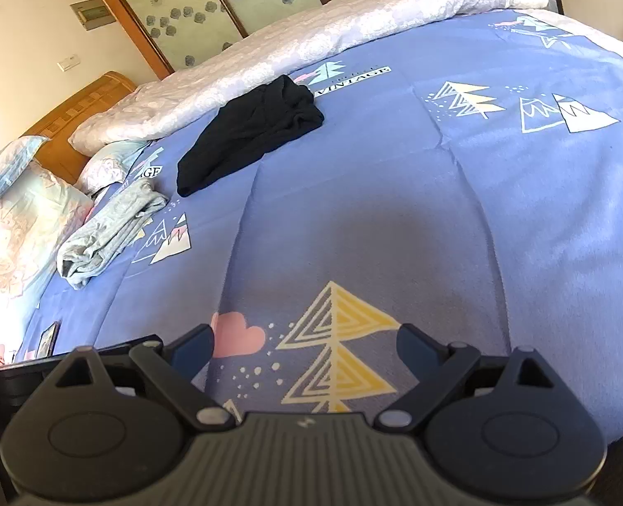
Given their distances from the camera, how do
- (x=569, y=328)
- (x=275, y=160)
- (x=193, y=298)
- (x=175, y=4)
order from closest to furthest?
1. (x=569, y=328)
2. (x=193, y=298)
3. (x=275, y=160)
4. (x=175, y=4)

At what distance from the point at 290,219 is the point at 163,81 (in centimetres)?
157.4

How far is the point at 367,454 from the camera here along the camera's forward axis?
0.047 metres

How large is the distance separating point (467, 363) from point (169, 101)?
4.413ft

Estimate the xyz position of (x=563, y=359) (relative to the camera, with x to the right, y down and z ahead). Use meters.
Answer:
(0.150, 0.063, 0.132)

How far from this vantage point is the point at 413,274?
22.6 centimetres

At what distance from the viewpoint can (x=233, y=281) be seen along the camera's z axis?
1.025ft

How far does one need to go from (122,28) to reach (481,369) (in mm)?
2495

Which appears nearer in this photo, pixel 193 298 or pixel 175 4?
pixel 193 298

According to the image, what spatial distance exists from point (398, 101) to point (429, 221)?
26.3 centimetres

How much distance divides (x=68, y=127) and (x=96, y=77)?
474 mm

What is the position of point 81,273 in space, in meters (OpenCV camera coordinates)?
(-0.439, 0.037, 0.478)

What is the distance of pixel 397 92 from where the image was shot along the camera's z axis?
17.31 inches

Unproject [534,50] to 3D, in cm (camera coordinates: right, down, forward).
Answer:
(42.2, -38.3, 37.6)

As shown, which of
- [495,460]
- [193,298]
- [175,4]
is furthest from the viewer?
[175,4]

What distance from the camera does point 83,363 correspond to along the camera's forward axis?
67 millimetres

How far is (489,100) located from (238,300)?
39.4 cm

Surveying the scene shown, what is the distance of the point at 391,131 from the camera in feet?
1.216

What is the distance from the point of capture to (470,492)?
0.035 metres

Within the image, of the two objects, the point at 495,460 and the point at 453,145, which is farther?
the point at 453,145

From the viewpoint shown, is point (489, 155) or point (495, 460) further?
point (489, 155)

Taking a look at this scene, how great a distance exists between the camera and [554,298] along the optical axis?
0.518 ft

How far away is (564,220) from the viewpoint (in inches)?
7.34
